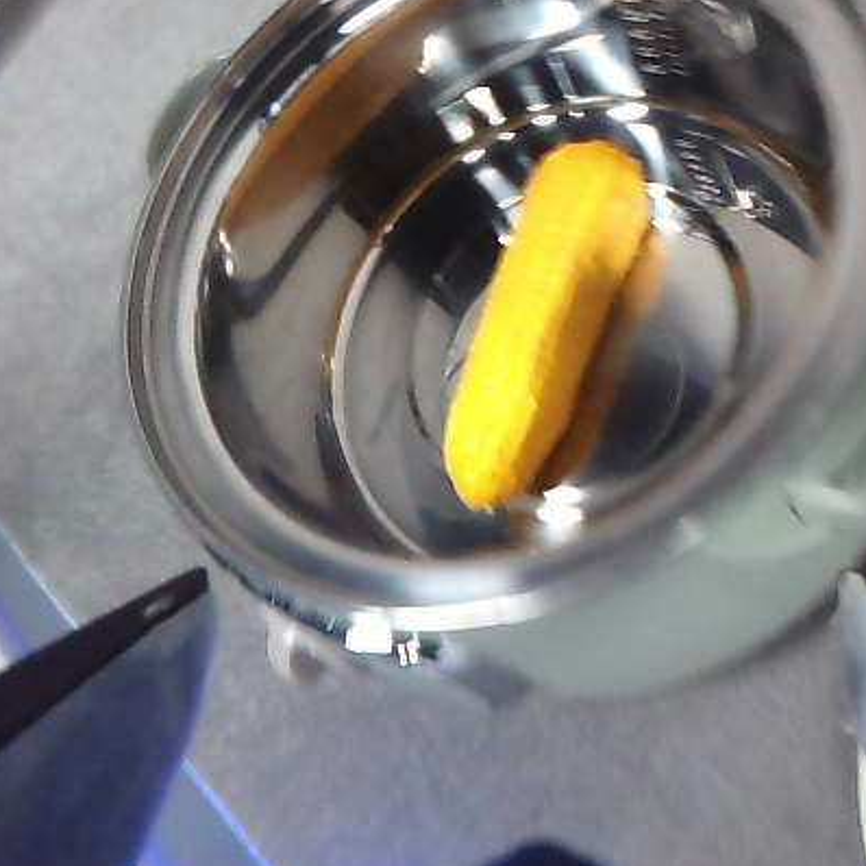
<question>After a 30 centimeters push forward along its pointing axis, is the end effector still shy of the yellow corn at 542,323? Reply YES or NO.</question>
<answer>NO</answer>
